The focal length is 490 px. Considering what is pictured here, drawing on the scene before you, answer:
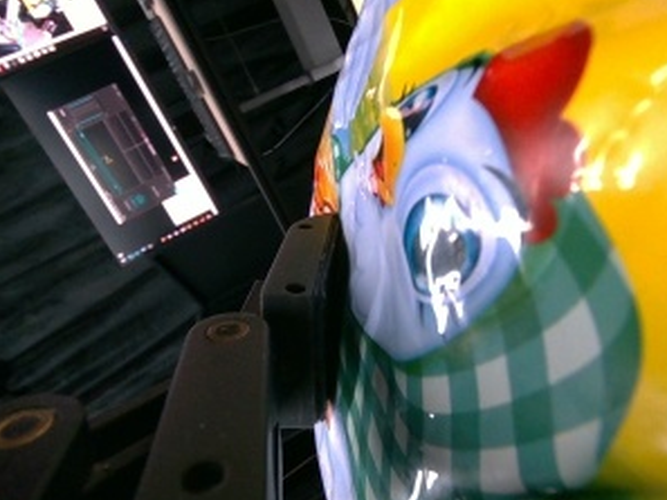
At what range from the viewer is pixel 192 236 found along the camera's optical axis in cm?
159.7

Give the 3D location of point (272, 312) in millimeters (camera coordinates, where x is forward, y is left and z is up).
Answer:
(94, 11, -12)

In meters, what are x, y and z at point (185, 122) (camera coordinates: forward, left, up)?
(1.646, 0.478, 0.417)

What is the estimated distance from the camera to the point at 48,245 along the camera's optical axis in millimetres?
1810

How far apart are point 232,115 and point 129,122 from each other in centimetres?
57.0

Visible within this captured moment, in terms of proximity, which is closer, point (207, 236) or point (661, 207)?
point (661, 207)

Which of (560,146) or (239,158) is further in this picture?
(239,158)

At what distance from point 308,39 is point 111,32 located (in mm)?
566

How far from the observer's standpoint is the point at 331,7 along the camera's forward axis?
1.62m

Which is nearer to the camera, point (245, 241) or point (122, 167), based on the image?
point (122, 167)

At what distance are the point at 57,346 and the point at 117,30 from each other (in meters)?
1.12

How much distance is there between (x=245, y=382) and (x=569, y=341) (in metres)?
0.05

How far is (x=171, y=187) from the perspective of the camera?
5.104 ft

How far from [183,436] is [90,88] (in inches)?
64.83

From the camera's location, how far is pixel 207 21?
1740 mm

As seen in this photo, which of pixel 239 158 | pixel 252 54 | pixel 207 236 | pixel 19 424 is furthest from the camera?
pixel 252 54

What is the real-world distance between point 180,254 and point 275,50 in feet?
2.67

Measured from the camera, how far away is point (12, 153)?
174.7cm

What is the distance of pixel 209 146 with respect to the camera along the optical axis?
65.50 inches

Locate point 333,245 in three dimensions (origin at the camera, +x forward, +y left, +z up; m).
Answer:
(0.115, 0.000, 0.001)

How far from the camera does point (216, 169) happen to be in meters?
1.66

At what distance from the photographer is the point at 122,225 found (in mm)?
1545

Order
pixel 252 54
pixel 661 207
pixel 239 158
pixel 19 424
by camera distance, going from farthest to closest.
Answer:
pixel 252 54 > pixel 239 158 > pixel 19 424 > pixel 661 207
